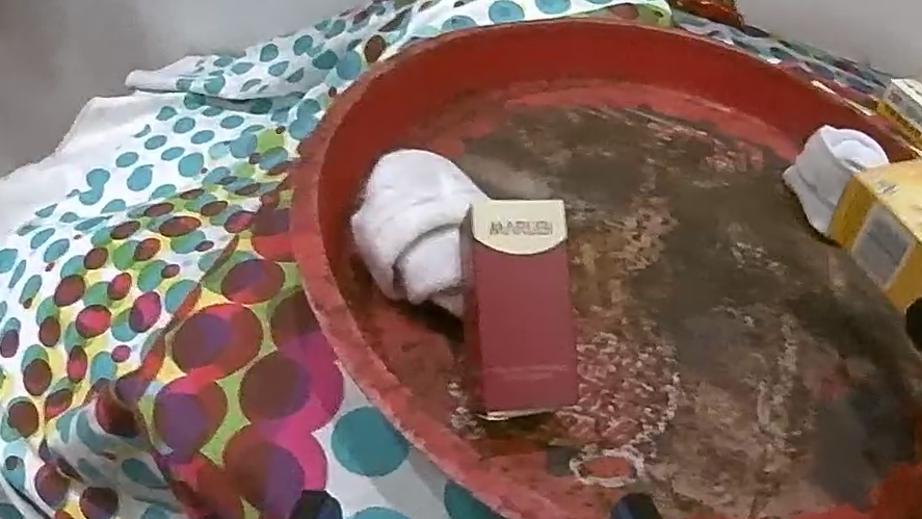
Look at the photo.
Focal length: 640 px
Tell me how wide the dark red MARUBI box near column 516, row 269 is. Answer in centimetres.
3.0 cm
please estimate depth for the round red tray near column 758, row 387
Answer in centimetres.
21.7 cm
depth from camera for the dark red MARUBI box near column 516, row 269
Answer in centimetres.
17.9 cm
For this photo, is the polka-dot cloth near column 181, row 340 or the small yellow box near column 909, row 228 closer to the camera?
the small yellow box
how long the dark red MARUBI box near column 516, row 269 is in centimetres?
6.1 cm
